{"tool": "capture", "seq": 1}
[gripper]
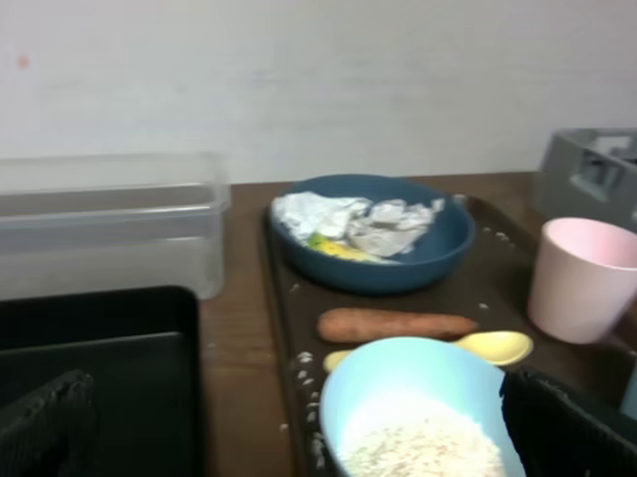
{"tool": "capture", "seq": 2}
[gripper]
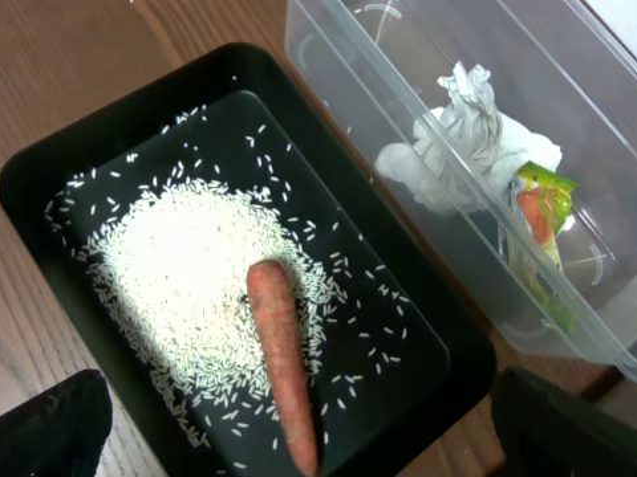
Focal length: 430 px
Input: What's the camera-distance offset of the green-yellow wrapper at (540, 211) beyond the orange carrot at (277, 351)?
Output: 0.057 meters
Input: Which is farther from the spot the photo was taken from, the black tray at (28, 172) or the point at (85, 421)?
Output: the black tray at (28, 172)
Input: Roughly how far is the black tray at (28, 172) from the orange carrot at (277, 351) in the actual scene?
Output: 0.186 meters
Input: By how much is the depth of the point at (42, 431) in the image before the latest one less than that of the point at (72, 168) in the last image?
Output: 0.201 meters
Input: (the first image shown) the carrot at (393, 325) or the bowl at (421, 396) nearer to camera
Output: the bowl
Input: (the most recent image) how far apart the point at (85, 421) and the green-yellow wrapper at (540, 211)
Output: 0.308 meters
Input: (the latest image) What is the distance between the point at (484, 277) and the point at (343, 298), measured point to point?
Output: 0.090 meters
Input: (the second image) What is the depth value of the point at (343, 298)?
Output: 0.289 meters
